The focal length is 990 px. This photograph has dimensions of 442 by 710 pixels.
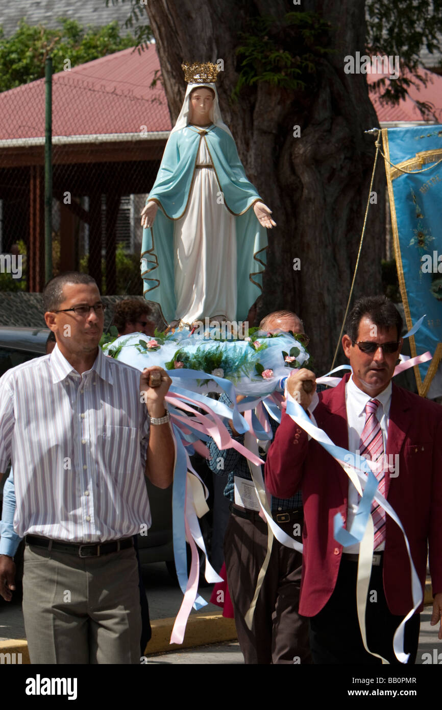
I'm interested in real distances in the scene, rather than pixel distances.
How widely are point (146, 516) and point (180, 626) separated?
50 cm

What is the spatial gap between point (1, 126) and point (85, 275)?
38.4 ft

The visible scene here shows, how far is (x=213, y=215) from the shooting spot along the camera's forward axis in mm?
6363

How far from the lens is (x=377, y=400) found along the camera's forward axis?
399cm

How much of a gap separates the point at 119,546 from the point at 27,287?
32.1ft

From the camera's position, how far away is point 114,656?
3600 mm

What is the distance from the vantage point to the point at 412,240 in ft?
23.5

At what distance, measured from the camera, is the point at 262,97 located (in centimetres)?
984

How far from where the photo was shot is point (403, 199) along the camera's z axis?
283 inches

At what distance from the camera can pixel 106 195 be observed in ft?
53.7

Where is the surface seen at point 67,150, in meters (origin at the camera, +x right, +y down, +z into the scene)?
(-2.23, -2.96, 14.31)

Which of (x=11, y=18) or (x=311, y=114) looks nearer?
(x=311, y=114)

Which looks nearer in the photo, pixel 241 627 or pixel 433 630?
pixel 241 627

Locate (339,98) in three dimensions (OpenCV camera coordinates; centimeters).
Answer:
(122, -263, 1013)

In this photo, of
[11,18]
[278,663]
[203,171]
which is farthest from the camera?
[11,18]

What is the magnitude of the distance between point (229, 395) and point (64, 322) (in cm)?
88

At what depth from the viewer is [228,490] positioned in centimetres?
500

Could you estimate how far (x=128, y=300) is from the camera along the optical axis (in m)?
7.48

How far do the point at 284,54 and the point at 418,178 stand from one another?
9.92ft

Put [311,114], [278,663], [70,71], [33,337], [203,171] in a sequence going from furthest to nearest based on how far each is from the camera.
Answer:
[70,71] > [311,114] > [33,337] > [203,171] > [278,663]

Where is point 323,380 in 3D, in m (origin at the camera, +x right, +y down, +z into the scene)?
(0.50, 0.13, 4.81)

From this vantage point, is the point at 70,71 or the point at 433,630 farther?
the point at 70,71

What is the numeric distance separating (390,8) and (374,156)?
4950 mm
